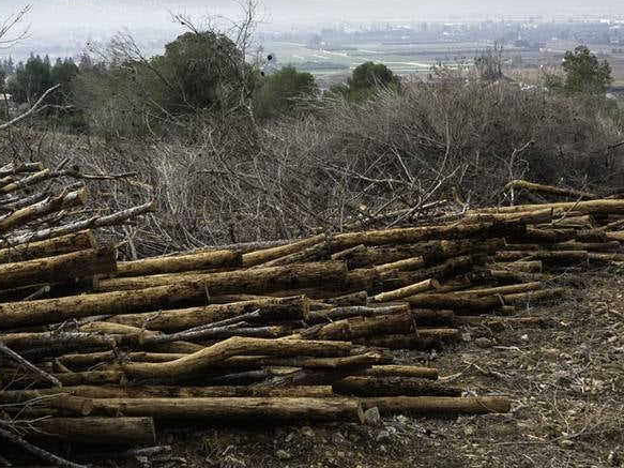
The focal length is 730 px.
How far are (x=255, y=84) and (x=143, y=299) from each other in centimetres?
1476

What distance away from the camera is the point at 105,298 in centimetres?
425

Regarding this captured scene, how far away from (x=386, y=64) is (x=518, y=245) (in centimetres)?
1409

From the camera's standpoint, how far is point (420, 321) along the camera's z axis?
5903 mm

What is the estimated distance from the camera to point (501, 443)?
4282mm

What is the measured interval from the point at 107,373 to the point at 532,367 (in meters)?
3.11

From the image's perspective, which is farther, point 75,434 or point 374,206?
point 374,206

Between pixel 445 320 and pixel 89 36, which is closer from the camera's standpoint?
pixel 445 320

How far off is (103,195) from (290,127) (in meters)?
6.76

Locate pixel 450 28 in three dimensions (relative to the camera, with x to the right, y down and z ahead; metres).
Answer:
(10.75, -16.11, 56.00)

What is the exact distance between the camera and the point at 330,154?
40.7 feet

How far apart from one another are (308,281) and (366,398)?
3.77 feet

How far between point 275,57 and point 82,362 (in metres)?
17.5

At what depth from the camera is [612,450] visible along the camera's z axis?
14.0 ft

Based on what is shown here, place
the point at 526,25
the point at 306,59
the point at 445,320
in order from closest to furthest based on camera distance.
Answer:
the point at 445,320 → the point at 306,59 → the point at 526,25

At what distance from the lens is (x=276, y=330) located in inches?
182

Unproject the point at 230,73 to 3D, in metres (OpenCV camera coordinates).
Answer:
(-2.09, -4.13, 18.27)

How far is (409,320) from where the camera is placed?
17.7 ft

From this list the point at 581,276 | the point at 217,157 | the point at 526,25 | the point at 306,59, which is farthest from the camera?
the point at 526,25

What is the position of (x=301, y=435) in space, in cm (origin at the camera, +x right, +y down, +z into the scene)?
(-6, 106, 402)

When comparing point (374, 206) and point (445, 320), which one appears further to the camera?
point (374, 206)

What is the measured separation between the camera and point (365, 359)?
4615mm

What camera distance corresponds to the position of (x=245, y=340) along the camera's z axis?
421 cm
